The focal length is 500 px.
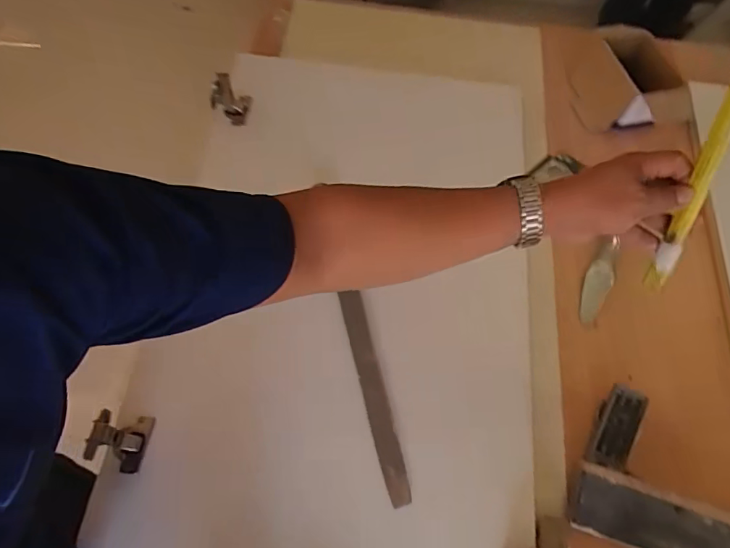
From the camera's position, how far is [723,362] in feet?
2.091

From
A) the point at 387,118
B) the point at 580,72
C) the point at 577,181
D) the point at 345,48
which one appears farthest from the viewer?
the point at 345,48

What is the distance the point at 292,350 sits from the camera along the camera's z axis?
22.19 inches

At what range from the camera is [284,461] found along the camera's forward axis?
0.569m

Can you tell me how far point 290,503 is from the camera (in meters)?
0.558

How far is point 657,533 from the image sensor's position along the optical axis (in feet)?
1.757

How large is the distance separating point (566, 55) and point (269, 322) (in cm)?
61.9

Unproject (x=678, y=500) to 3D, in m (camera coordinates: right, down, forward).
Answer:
(0.338, 0.244, 0.537)

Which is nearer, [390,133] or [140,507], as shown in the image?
[140,507]

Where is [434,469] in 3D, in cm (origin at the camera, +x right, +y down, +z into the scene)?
(7.7, 21.6, 55.3)

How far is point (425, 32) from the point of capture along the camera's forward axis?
3.039 feet

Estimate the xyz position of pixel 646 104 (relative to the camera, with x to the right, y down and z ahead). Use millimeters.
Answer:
(426, -256, 756)

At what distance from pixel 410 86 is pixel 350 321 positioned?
1.391 ft

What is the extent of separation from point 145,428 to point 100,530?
4.29 inches

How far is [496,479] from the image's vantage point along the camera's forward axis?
53.8cm

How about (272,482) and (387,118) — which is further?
(387,118)

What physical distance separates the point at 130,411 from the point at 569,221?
50.4 cm

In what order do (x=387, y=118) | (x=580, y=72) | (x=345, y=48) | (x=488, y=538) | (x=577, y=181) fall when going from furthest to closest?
(x=345, y=48) → (x=387, y=118) → (x=580, y=72) → (x=488, y=538) → (x=577, y=181)

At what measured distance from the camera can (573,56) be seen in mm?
774

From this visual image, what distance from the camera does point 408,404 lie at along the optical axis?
1.846 ft

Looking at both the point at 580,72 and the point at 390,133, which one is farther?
the point at 390,133

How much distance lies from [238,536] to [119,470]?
14.8 centimetres

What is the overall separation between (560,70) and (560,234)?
44.5 cm
